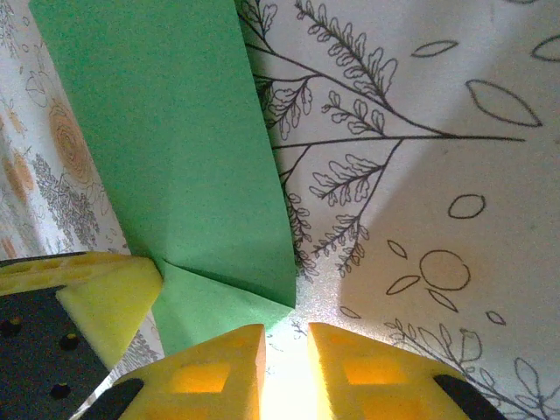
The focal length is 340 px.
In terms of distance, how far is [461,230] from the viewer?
60mm

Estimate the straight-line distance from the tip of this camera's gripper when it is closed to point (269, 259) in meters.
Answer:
0.022

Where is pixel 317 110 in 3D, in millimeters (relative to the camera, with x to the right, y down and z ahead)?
(7, -20, 70)

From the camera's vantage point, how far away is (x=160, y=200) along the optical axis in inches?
4.72

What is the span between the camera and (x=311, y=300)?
0.092 meters

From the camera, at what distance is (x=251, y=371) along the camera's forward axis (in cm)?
6.5

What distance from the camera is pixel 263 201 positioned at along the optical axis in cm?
8.8

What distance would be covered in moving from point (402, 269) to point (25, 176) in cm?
26.7

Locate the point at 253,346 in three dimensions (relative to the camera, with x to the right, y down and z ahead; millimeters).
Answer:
(-7, 30, 76)

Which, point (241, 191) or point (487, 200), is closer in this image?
point (487, 200)

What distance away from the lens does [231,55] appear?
77 mm

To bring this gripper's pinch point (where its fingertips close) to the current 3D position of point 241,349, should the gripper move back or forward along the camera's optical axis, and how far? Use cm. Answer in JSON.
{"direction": "back", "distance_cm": 1.9}

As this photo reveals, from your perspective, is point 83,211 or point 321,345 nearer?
point 321,345

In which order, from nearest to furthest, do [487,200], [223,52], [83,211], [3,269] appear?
[487,200]
[223,52]
[3,269]
[83,211]

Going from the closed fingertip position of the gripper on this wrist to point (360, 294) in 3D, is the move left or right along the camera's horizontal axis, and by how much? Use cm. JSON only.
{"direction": "right", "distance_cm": 1.7}

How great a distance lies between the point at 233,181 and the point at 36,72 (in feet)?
0.447

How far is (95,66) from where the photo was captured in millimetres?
117

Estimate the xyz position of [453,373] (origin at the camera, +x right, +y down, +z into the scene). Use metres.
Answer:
(0.032, 0.031, 0.064)

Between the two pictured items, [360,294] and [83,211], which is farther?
[83,211]

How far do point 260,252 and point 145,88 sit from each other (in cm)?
6.0

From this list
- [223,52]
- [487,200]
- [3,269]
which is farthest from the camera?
[3,269]

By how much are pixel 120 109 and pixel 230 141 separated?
5.4cm

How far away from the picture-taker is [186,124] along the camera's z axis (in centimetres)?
9.5

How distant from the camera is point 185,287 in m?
0.131

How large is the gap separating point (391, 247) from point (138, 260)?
0.358ft

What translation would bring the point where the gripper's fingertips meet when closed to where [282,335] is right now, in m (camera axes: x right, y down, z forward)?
(-0.001, 0.004, 0.013)

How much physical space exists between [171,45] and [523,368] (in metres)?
0.105
